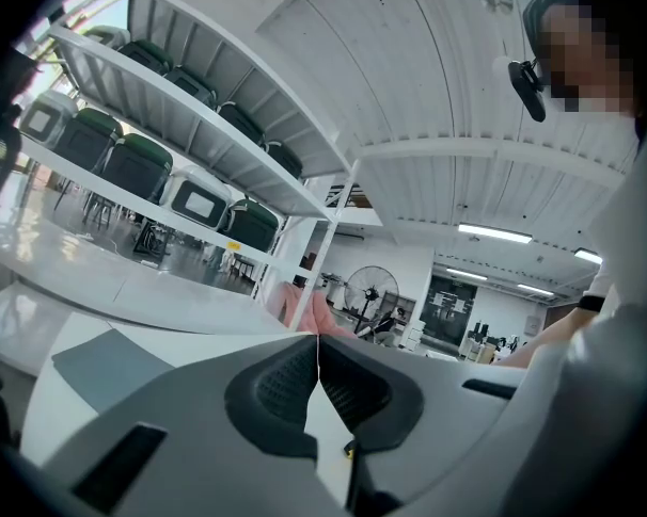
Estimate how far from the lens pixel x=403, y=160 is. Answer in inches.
It's roughly 81.2 inches from the lens.
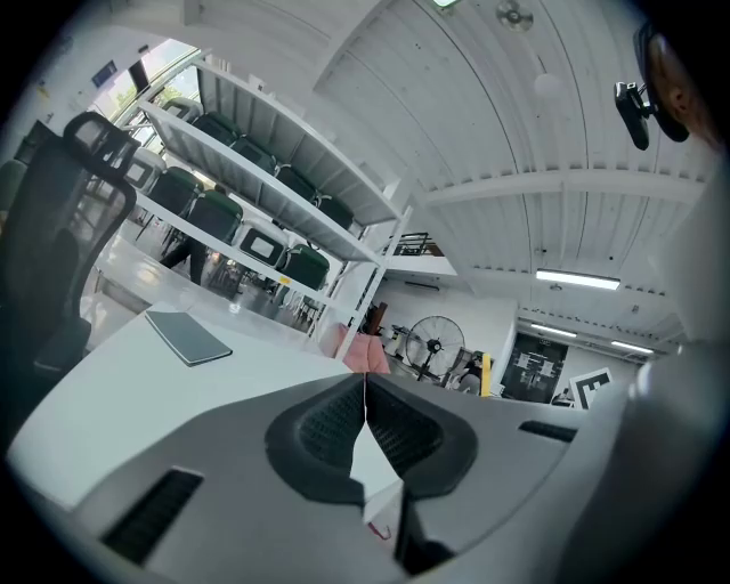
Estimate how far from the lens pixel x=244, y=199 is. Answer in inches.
It's roughly 46.5 inches from the lens.
